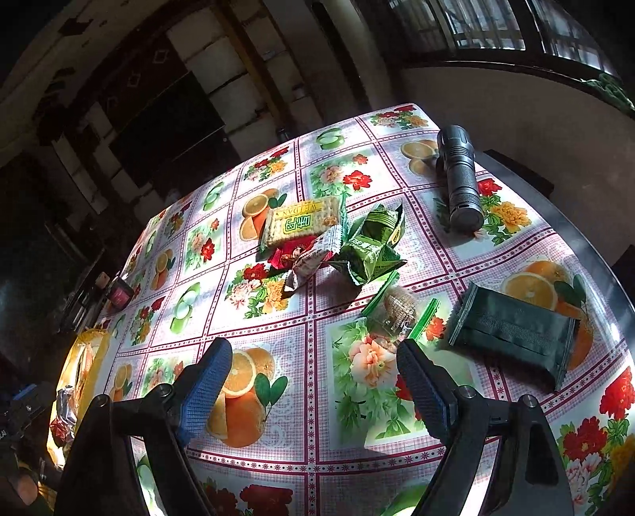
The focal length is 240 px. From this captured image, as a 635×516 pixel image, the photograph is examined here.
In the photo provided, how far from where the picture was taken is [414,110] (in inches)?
13.08

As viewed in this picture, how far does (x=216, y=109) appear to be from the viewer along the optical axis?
5.795 feet

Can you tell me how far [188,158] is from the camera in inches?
80.74

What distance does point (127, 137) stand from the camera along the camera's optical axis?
5.524 feet

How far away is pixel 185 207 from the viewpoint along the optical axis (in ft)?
1.594

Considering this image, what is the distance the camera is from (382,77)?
1361 millimetres

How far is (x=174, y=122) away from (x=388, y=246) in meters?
2.515

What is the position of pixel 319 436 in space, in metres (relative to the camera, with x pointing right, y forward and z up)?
(0.004, 0.133, -0.106)

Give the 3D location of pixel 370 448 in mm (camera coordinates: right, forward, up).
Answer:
(34, 115, -104)

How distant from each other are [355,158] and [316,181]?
0.065m

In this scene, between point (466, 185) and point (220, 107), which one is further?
point (220, 107)

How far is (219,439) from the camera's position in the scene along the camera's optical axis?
0.500 feet

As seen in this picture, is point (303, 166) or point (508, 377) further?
point (303, 166)

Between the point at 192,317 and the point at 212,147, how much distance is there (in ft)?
7.686

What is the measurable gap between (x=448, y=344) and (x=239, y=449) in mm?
169

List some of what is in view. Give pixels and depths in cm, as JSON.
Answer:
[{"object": "dark green pack", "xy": [512, 329], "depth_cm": 11.2}, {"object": "cracker pack", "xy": [301, 226], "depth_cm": 26.3}, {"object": "black flashlight", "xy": [458, 178], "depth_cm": 19.3}, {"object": "red-white pack", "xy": [313, 258], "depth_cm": 21.0}]

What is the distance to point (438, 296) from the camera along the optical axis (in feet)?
0.547

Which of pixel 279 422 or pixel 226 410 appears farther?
pixel 226 410
